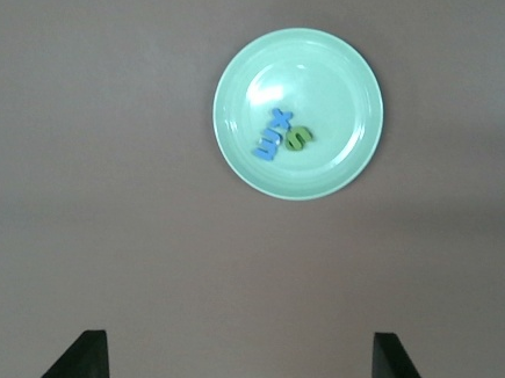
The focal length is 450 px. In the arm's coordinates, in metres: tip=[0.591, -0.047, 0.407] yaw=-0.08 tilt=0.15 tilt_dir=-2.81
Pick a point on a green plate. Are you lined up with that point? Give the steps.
Green plate: at (302, 72)
Going straight down, the gripper lands at: (305, 190)
Gap right in the image ≈ -0.002 m
Gap up in the image ≈ 0.142 m
Image right, in the arm's axes = (cos(yaw), sin(yaw)) = (cos(-0.08), sin(-0.08)) = (0.997, -0.080)
Image up, in the arm's axes = (-sin(yaw), cos(yaw)) = (0.080, 0.997)
Move = gap right × image right + gap up × image up = -0.002 × (0.997, -0.080) + 0.142 × (0.080, 0.997) = (0.009, 0.142) m
New position = tip + move = (0.591, -0.047) + (0.009, 0.142) = (0.600, 0.095) m
Distance to move = √(0.009² + 0.142²) = 0.142 m
Lined up (within 0.02 m)? 0.142 ≥ 0.02, so no
